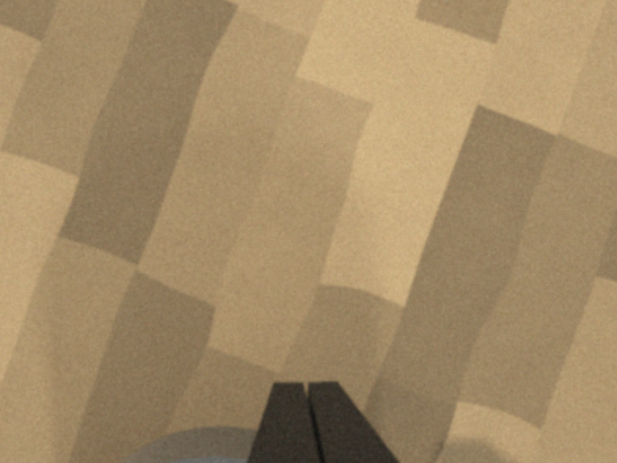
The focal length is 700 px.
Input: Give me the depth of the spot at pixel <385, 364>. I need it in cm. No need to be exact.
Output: About 26 cm
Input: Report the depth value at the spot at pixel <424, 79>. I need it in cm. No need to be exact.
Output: About 27 cm
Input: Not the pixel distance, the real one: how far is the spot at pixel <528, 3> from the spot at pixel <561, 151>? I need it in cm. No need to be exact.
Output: About 6 cm
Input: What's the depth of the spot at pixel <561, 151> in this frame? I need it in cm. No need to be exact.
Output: About 27 cm
